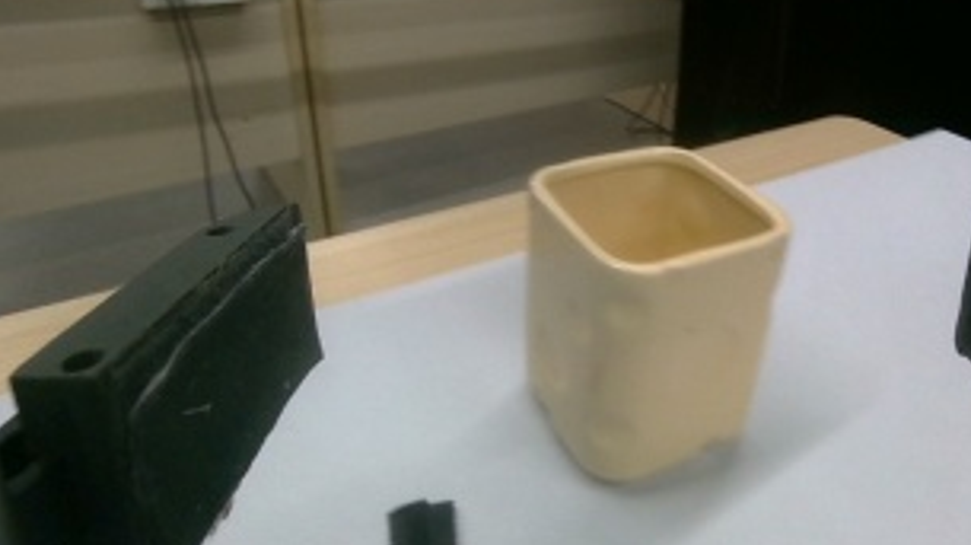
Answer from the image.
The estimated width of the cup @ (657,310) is 9.5 cm.
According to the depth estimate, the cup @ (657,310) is 23.1 cm from the camera.
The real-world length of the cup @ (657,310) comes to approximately 13.5 cm.
